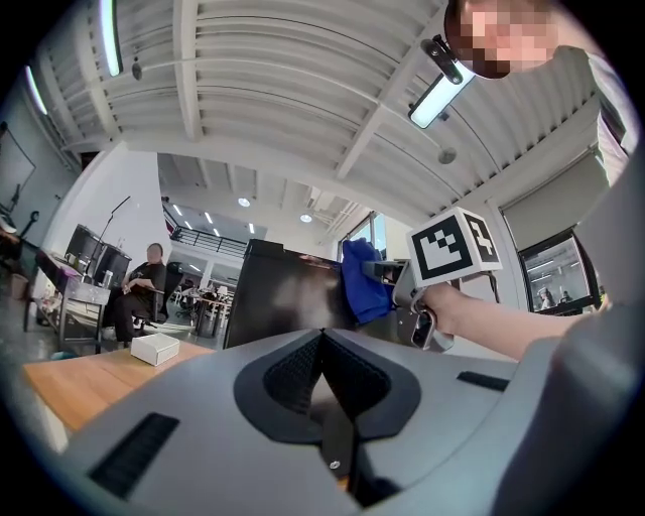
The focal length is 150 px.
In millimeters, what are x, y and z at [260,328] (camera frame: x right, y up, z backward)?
(-92, -111, -210)

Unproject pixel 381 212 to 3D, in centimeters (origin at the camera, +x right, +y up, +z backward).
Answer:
(90.9, 64.8, -217.8)

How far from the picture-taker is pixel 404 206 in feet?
7.24

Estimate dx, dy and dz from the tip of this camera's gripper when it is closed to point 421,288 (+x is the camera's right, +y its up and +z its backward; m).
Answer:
(0.099, 0.017, -0.033)

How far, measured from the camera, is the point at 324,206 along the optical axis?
570.2 cm

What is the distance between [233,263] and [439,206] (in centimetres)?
597.3

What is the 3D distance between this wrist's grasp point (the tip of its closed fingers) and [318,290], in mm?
147

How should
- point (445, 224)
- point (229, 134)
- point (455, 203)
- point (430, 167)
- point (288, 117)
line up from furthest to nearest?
point (455, 203) > point (430, 167) > point (229, 134) > point (288, 117) > point (445, 224)

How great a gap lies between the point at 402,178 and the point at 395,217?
60.2 cm

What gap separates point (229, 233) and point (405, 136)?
573.9 cm

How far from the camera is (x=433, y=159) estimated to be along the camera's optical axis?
4.853 feet

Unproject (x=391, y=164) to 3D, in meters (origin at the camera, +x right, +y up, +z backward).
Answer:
(0.899, 1.158, -1.693)

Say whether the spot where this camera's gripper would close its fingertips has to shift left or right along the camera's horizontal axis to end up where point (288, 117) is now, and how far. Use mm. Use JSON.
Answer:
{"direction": "left", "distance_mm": 355}

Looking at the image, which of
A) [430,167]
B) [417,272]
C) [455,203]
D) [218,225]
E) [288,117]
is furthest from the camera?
[218,225]

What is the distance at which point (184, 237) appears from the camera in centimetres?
465.2

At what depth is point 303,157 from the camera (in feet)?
5.67

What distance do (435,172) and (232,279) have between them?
609.2cm

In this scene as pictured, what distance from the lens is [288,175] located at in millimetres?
1745

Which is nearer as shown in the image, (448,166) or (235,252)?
(448,166)

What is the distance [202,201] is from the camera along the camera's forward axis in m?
4.53

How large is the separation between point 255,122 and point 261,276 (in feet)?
6.49

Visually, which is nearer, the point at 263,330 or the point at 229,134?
the point at 263,330

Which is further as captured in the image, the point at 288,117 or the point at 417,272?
the point at 288,117

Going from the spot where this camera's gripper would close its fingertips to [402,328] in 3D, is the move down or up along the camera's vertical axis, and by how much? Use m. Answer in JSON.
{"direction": "down", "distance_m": 0.046}

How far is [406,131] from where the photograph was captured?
4.138ft

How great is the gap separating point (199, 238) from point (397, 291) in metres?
6.48

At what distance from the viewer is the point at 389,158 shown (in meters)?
1.62
